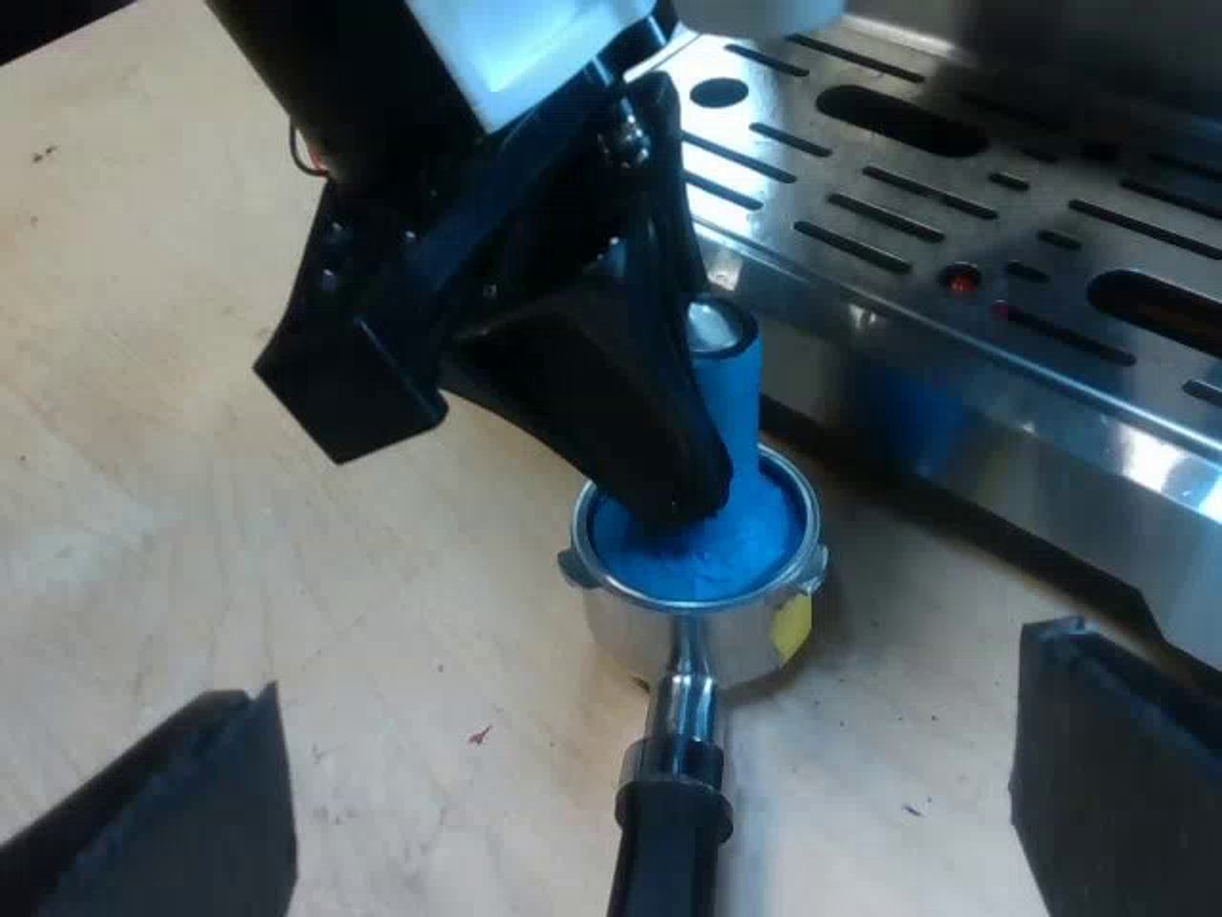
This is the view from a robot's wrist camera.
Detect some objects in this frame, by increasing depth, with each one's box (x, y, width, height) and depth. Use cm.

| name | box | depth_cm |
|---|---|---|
| metal portafilter | [559, 300, 270, 617] | 26.0 |
| silver espresso machine | [657, 0, 565, 667] | 30.5 |

